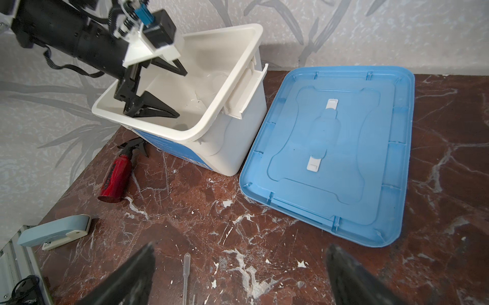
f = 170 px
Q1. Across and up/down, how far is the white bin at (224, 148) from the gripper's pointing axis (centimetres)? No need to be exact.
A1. Left by 2 centimetres / down by 3 centimetres.

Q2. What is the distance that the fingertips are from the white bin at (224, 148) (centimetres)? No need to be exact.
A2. Approximately 20 centimetres.

